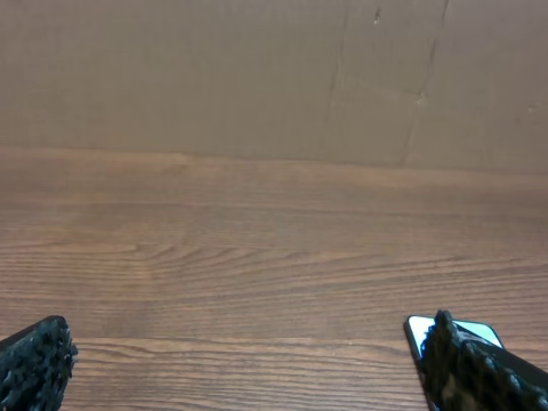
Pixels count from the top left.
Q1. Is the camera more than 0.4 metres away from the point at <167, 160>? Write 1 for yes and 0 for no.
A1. 1

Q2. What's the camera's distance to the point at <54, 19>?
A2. Maybe 49 centimetres.

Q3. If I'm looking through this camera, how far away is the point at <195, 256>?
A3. Approximately 38 centimetres.

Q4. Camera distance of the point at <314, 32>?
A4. About 54 centimetres from the camera.

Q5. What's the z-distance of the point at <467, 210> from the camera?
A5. It's roughly 53 centimetres from the lens.

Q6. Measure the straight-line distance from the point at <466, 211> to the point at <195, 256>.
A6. Somewhere around 39 centimetres.

